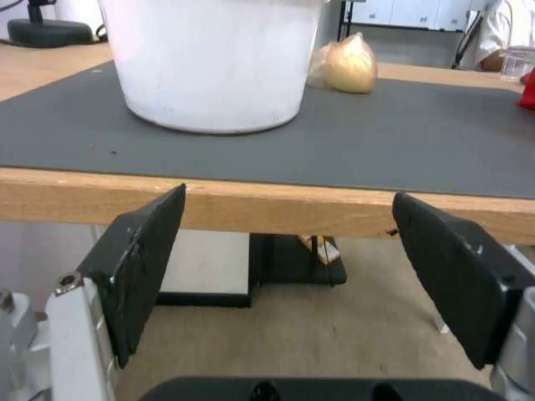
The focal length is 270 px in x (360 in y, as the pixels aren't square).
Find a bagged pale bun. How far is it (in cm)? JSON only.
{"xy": [349, 64], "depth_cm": 38.9}
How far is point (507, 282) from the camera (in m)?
0.073
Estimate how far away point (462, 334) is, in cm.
8.6
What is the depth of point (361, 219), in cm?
18.7
